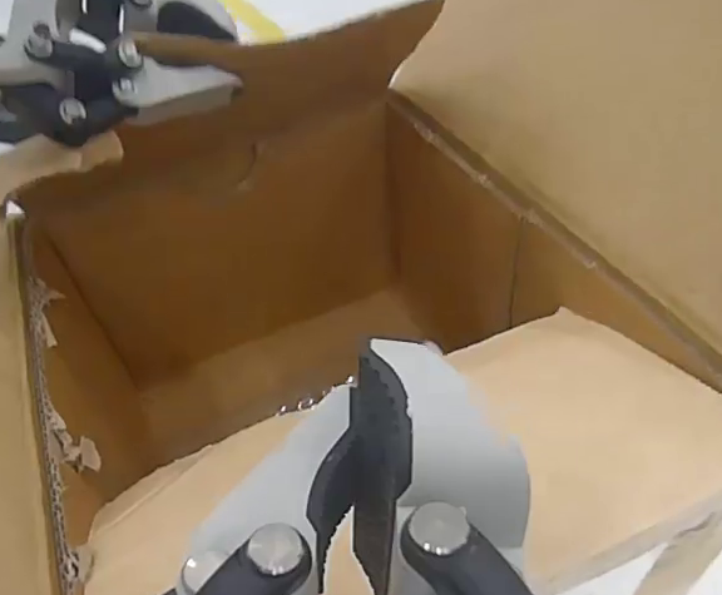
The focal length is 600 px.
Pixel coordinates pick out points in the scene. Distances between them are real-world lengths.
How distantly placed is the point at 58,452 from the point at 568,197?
23.7 cm

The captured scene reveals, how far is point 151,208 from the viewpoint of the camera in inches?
13.43

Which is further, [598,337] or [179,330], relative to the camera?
[179,330]

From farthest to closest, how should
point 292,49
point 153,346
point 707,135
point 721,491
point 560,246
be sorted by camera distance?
1. point 153,346
2. point 292,49
3. point 560,246
4. point 707,135
5. point 721,491

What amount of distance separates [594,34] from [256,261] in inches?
8.83

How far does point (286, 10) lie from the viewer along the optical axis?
2.815 metres

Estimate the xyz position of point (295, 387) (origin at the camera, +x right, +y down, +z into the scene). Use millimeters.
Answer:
(-51, 66, 423)

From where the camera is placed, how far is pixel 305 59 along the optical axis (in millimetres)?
334

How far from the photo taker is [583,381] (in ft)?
0.733

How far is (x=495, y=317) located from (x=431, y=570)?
0.956 ft

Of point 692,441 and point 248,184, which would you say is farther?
point 248,184

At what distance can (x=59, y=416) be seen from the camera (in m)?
0.233

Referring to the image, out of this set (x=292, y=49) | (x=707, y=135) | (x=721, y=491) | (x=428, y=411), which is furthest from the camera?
(x=292, y=49)

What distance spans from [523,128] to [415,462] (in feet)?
0.820

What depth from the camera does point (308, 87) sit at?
347 millimetres

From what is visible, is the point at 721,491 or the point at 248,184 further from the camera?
the point at 248,184

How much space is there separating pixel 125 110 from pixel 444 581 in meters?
0.238

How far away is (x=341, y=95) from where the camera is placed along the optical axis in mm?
361

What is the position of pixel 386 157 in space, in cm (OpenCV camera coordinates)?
(1.2, -8.6, 39.7)

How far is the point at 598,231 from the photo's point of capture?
265mm

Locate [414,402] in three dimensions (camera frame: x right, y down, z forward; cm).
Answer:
(0.8, 1.9, 10.2)

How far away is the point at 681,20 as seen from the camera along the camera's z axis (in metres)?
0.258

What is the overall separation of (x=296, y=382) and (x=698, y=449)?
11.27 inches
